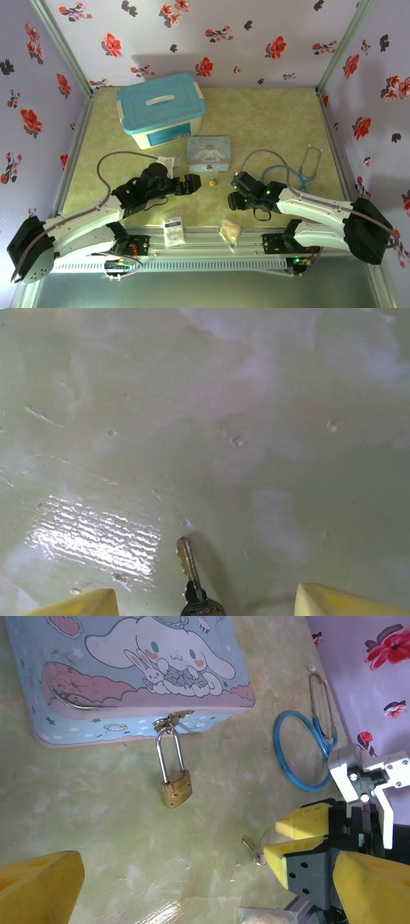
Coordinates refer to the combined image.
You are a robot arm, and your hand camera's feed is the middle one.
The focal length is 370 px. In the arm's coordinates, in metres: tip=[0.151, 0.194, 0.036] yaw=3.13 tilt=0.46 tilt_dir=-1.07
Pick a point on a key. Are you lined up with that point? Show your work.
Key: at (197, 595)
Where the gripper would land: (225, 568)
Error right in the image ≈ -0.009 m
Error up in the image ≈ -0.009 m
Image right, in the arm's axes = (cos(yaw), sin(yaw)) = (cos(3.13), sin(3.13)) = (-1.000, 0.012)
Image up, in the arm's axes = (-sin(yaw), cos(yaw)) = (-0.012, -1.000)
Move = error right × image right + error up × image up = -0.009 × (-1.000, 0.012) + (-0.009) × (-0.012, -1.000) = (0.009, 0.009) m
Target = tip + move = (0.151, 0.194) + (0.009, 0.009) = (0.160, 0.203) m
Length of the move = √(0.009² + 0.009²) = 0.013 m
Lined up (within 0.02 m)? 0.013 < 0.02, so yes
